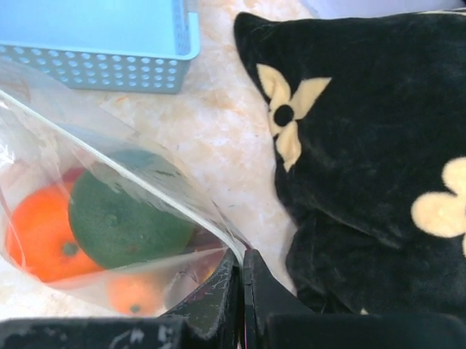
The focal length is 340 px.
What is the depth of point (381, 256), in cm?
31.9
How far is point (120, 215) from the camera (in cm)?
19.8
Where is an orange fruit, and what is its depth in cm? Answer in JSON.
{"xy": [40, 236], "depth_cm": 21.7}
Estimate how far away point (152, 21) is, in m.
0.45
